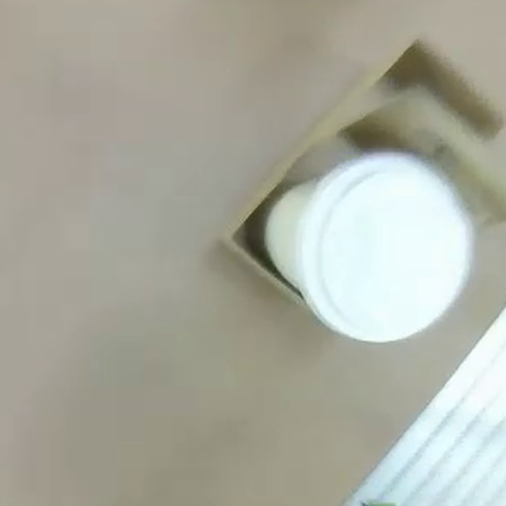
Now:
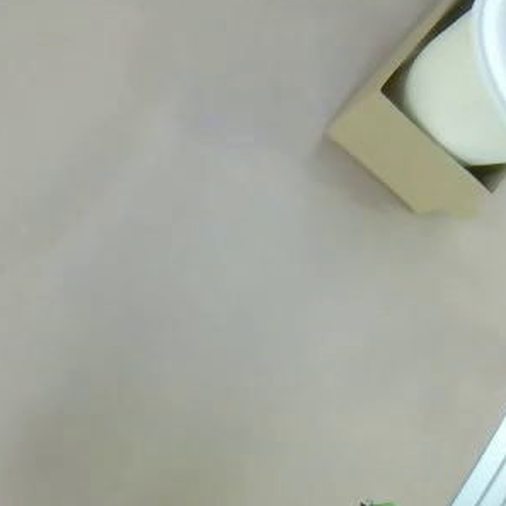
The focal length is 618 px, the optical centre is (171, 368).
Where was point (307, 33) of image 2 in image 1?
[223, 129]
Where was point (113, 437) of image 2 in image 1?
[22, 451]
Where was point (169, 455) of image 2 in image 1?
[64, 472]
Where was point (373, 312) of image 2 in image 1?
[247, 380]
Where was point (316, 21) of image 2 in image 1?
[233, 118]
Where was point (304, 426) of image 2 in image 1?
[176, 465]
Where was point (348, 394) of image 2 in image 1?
[217, 444]
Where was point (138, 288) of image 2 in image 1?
[51, 339]
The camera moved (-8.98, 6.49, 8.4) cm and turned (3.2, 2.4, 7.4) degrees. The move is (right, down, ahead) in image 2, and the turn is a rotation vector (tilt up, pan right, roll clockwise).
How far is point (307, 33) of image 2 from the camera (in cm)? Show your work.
Same point in image 1: (223, 129)
Lens distortion: too large to triangulate
Depth by eye: about 35.6 cm
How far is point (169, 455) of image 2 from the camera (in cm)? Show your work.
Same point in image 1: (64, 472)
Lens distortion: small
Corrected for the turn = (64, 472) rotated by (-3.2, -2.4, -7.4) degrees = (53, 524)
Disparity in x = 53 - 169 = -116 px
Pixels from centre = 53 - 171 = -118 px
Depth = (focal length * move right - pixels from centre * move ahead) / disparity = (618 * (-8.98) - (-118) * 8.4) / (-116) = (-5549.64 - (-991.2)) / (-116) = -4558.44 / (-116) = 39.3 cm
